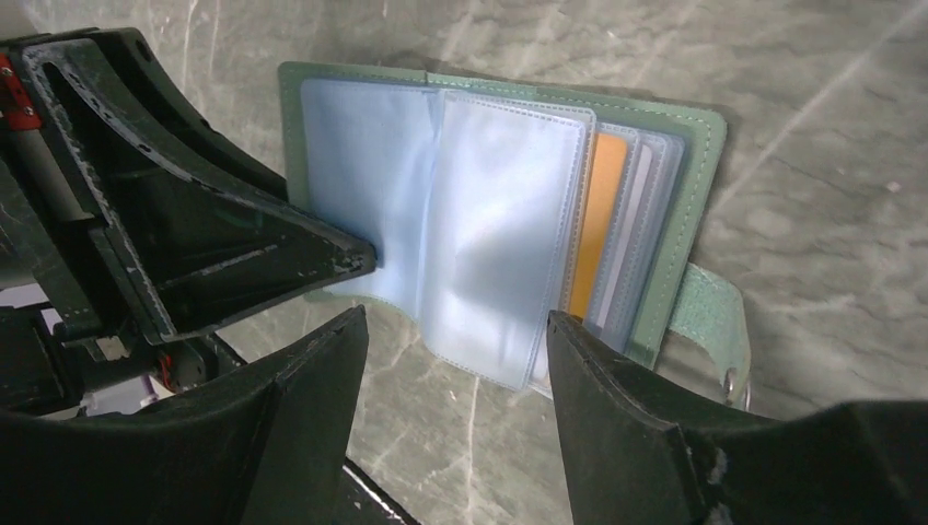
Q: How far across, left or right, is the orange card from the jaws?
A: Right by 1.7 inches.
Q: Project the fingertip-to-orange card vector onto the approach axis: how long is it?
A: 1.1 inches.
